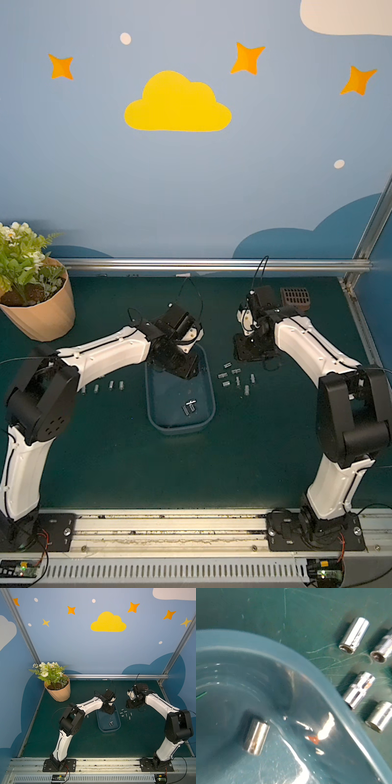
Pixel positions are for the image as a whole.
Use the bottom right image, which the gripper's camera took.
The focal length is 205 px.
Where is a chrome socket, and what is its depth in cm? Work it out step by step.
Pixel: (255, 736)
Edges: (251, 754), (261, 721)
Apparent size = √((261 − 251)² + (754 − 721)²) = 34 px
Actual size ≈ 2.0 cm
Distance from the camera = focal length × actual size / apparent size = 205 × 2.0 / 34 = 12.1 cm
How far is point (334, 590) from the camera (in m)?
0.137
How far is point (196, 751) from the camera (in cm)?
12.1
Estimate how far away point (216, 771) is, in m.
0.124
